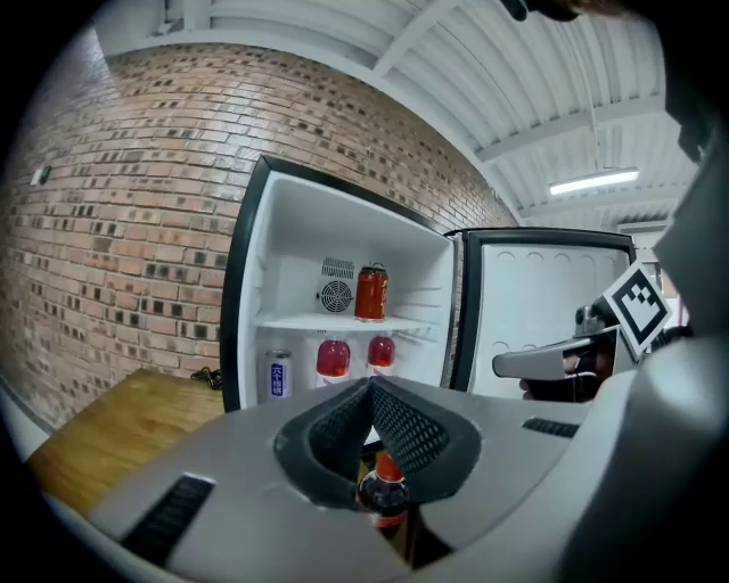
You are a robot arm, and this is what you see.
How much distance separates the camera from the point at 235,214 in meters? I'd say 0.472m.
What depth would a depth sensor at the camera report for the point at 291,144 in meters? Looks like 0.532m.
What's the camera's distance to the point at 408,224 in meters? Approximately 0.299m.
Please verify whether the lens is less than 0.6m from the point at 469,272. yes
